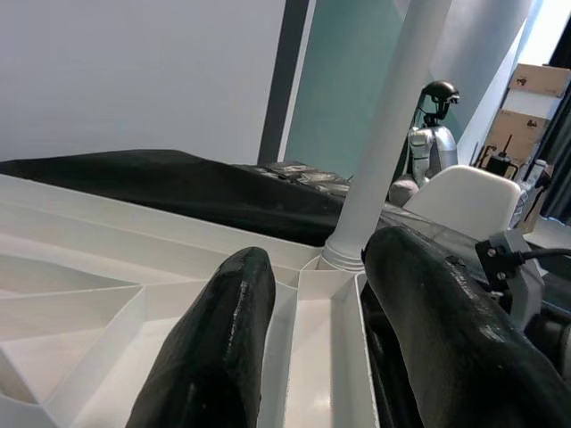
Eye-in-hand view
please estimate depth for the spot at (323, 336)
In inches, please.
Approx. 10.0 in

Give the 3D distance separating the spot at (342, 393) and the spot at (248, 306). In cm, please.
Approx. 17.3 cm

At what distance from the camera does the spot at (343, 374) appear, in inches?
Approx. 8.9 in

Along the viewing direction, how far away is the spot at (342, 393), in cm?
Approx. 21.3 cm

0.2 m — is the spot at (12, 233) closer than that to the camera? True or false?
False

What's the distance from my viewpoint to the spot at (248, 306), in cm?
Approx. 7.0 cm

